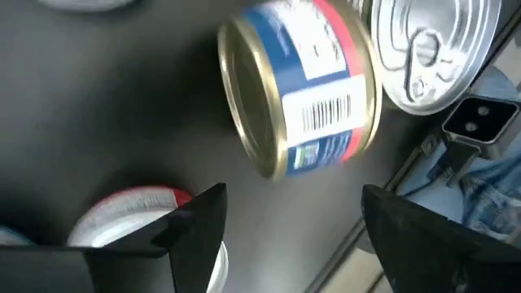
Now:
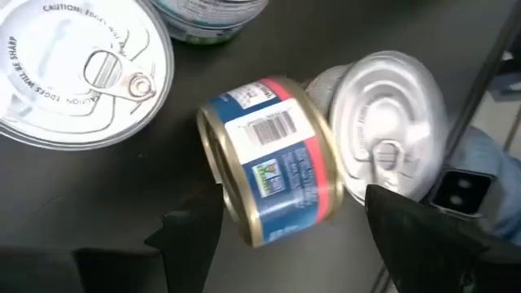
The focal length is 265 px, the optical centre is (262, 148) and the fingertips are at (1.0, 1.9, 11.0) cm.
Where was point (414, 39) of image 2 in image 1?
out of view
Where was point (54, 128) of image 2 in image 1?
out of view
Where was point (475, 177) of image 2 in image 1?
[499, 105]
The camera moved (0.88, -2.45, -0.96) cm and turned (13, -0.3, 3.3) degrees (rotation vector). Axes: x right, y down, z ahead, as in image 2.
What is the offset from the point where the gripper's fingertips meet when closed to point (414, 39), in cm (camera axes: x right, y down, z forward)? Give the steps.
In image 1: out of view, so can't triangulate
Depth ≈ 24.9 cm
Right of the camera ≈ 14.5 cm
Down from the camera ≈ -10.4 cm
From the fingertips = (right, down, depth) - fingertips = (14.5, -10.4, 24.9) - (1.0, 1.9, 11.0) = (13.5, -12.3, 13.9) cm
Is that point where the fingertips would close? no
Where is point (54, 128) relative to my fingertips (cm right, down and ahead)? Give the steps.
In image 1: out of view, so can't triangulate
Depth ≈ 10.6 cm
Right of the camera ≈ -8.5 cm
Down from the camera ≈ -0.8 cm
From the fingertips = (right, down, depth) - fingertips = (-8.5, -0.8, 10.6) - (1.0, 1.9, 11.0) = (-9.5, -2.7, -0.4) cm
Is that point where the fingertips would close? no
